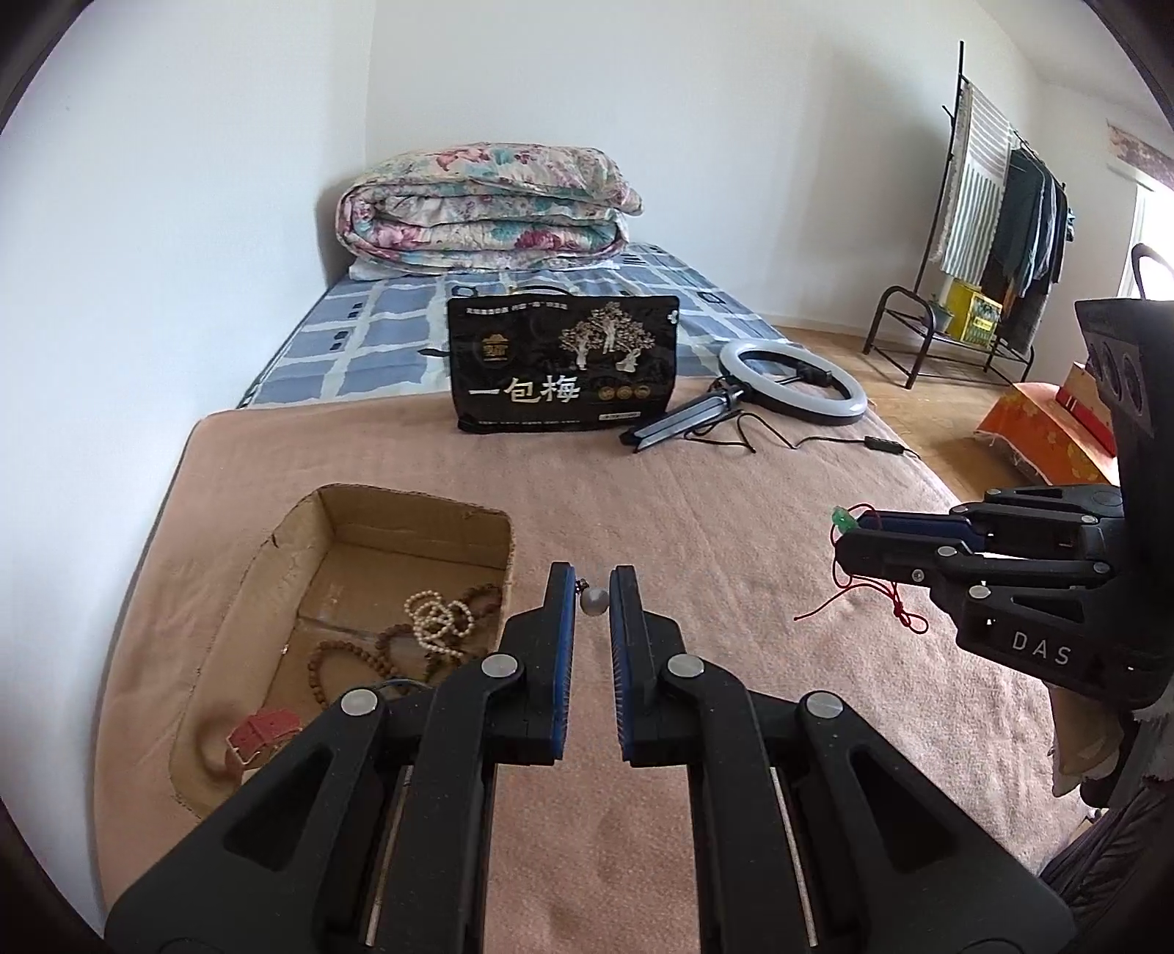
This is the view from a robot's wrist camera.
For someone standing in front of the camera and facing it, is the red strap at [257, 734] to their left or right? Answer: Right
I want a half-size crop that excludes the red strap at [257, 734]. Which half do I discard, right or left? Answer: Left
